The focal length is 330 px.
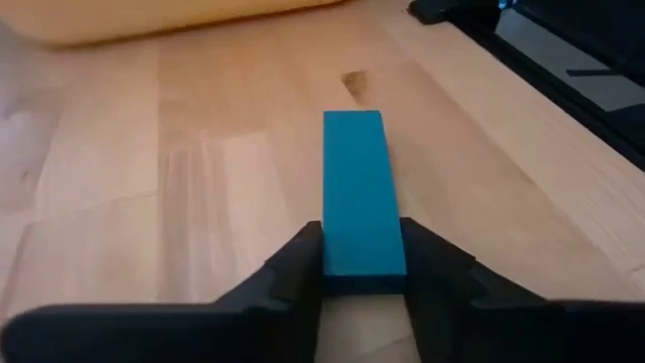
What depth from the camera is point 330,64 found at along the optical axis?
167 millimetres

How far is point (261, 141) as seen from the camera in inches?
5.26

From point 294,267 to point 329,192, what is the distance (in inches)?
1.42

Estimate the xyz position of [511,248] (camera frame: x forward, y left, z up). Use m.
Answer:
(0.099, -0.057, -0.019)

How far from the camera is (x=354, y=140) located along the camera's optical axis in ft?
0.387

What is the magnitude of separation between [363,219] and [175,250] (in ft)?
0.198

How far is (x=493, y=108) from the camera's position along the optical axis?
0.461ft

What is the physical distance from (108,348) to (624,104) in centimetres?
19.0

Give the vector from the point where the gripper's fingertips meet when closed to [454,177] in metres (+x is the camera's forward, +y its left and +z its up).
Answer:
(0.008, -0.036, 0.022)

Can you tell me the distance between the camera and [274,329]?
0.160 feet

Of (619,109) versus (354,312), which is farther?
(619,109)

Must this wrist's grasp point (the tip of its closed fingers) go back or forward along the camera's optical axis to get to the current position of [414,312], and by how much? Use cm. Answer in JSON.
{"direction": "back", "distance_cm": 2.5}

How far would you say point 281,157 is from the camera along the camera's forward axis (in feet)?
0.417

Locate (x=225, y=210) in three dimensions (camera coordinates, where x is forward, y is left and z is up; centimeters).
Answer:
(11.3, 3.4, -0.9)

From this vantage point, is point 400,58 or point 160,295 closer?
point 160,295

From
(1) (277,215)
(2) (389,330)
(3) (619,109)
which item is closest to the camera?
(2) (389,330)

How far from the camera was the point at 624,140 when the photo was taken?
12.5 cm

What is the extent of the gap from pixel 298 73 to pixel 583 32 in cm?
15.4

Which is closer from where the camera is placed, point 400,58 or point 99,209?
point 99,209

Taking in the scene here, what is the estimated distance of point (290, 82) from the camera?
15.9 centimetres

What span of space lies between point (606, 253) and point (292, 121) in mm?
118

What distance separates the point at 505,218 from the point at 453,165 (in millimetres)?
26

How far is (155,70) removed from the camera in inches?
6.72

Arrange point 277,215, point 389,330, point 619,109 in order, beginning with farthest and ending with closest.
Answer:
point 619,109
point 277,215
point 389,330

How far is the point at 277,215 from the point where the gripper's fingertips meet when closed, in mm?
28

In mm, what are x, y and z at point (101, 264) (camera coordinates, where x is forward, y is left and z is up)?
(101, 70, -25)

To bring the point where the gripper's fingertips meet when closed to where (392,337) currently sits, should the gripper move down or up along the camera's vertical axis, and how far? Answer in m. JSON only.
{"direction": "down", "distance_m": 0.021}
